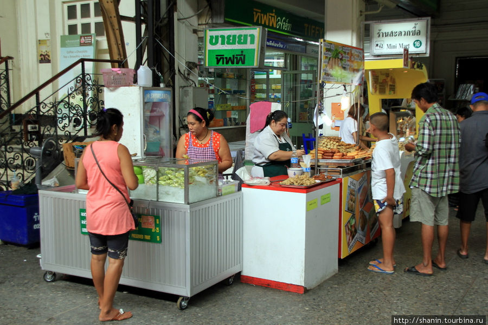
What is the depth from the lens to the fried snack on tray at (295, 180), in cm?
450.0
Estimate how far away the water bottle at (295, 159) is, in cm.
519.9
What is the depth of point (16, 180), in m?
6.40
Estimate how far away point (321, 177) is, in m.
4.77
